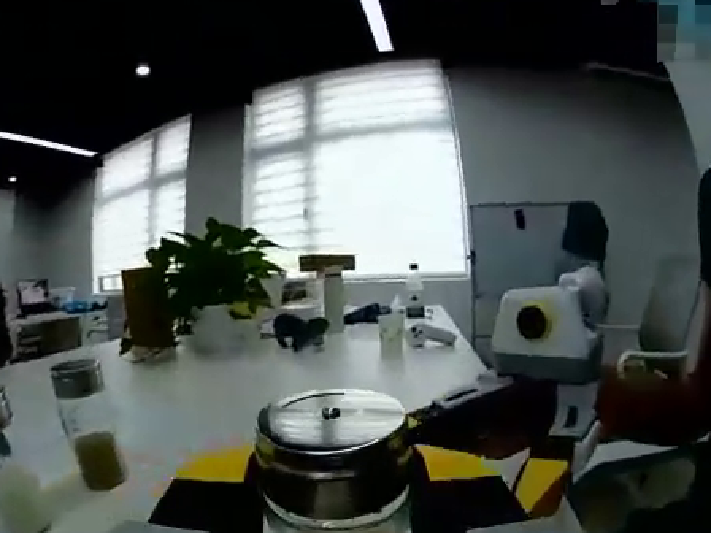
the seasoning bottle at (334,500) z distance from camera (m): 0.07
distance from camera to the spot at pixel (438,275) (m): 2.24
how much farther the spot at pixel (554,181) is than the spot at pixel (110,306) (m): 0.33
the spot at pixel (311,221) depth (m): 2.49
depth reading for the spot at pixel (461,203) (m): 2.23
